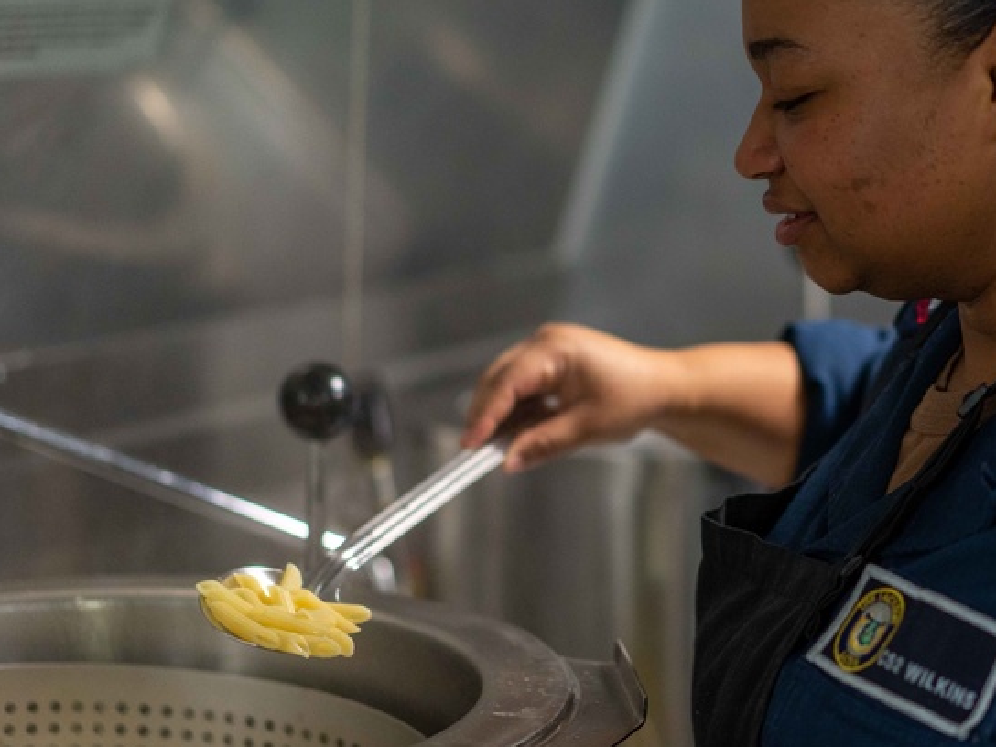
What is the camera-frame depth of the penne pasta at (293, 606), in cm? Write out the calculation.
Edge pixels: (198, 582), (358, 633)
Real size parallel to the image plane ≈ 9.1 cm
Apparent size = √((358 − 198)² + (633 − 582)²) = 168 px
Focal length ≈ 1920 px
Distance from the camera = focal length × real size ÷ apparent size = 1920 × 9.1 ÷ 168 = 104.0 cm
